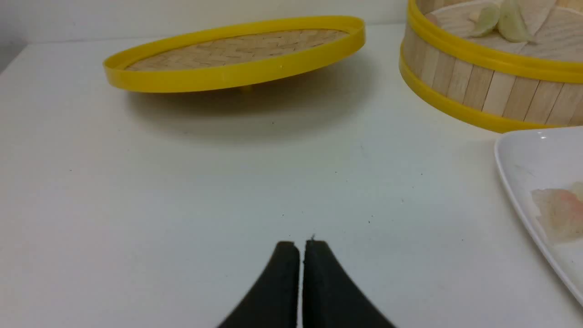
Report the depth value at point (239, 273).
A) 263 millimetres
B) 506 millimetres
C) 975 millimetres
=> A
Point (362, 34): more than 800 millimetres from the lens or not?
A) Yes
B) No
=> B
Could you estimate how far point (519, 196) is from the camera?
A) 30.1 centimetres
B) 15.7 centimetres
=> A
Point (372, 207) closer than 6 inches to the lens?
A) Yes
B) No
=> B
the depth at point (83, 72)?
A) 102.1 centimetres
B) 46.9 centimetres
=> B
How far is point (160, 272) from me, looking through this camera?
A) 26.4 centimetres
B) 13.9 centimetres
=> A
